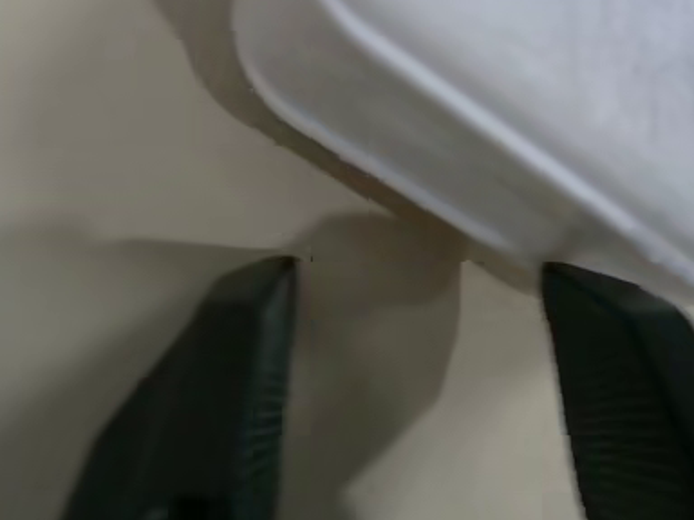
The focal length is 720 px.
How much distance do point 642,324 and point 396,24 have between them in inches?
1.66

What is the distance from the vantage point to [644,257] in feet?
0.309

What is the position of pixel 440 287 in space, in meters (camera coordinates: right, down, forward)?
(0.016, 0.005, 0.123)

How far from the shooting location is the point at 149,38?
0.108 meters

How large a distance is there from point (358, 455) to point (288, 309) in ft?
0.086

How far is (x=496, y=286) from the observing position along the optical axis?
12.8cm

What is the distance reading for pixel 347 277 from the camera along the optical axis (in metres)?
0.117

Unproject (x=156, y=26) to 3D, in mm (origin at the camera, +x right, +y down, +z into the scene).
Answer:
(-29, -35, 109)

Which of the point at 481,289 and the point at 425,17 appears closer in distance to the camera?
the point at 425,17

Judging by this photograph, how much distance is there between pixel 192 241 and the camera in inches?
4.19

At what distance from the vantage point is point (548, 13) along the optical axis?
0.085 metres

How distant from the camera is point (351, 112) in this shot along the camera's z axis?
90 mm

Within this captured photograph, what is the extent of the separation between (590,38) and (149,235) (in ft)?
0.213

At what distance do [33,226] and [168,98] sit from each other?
1.07 inches

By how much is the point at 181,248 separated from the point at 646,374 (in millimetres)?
65

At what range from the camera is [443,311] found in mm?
123

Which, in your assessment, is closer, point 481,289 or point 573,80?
point 573,80

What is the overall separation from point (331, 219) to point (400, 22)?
0.046 metres

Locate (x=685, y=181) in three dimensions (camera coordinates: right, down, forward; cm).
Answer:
(4.3, -1.0, 9.1)

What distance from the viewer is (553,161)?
8.5 centimetres

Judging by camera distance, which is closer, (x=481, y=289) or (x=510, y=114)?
(x=510, y=114)
